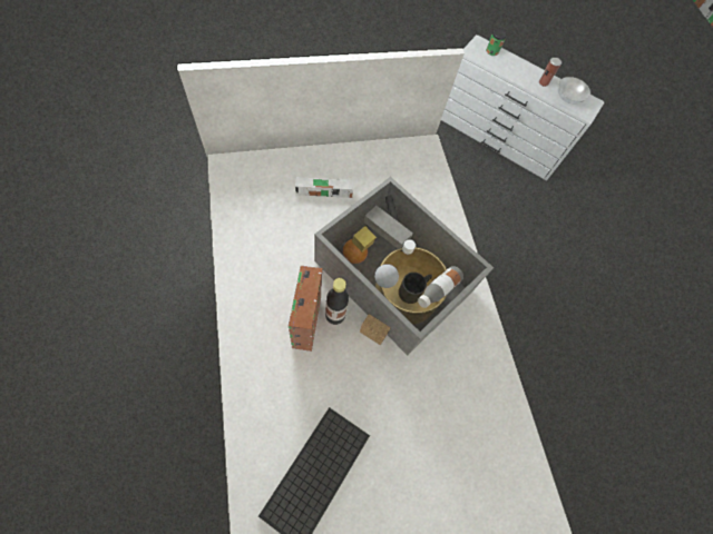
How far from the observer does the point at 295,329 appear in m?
1.083

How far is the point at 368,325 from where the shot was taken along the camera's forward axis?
1219 mm

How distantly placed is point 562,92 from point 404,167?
1195 millimetres

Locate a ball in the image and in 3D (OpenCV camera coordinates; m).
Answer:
(387,276), at (0.081, 0.025, 1.176)

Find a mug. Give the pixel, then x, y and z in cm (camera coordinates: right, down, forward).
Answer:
(412, 285), at (17.1, 5.6, 135.2)

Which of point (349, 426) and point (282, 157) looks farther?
point (282, 157)

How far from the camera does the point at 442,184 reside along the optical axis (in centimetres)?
154.0

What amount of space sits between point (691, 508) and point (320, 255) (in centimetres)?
192.6

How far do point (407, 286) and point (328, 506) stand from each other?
629 millimetres

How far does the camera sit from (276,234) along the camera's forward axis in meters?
1.399

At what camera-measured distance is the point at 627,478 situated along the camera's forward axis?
1.896 meters

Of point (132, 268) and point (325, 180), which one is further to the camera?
point (132, 268)

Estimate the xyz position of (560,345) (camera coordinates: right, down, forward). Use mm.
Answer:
(978, 376, 2130)

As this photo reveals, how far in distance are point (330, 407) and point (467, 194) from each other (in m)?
1.653

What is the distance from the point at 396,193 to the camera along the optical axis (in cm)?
133.3

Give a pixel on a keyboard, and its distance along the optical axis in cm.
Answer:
(314, 475), 110.0 cm

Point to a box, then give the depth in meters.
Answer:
[305,308], 1.085 meters

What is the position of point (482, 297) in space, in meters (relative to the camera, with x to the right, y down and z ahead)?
(0.388, 0.094, 1.367)

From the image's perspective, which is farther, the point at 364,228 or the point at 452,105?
the point at 452,105

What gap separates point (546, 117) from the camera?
2.247 m

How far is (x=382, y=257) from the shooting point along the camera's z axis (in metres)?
1.393
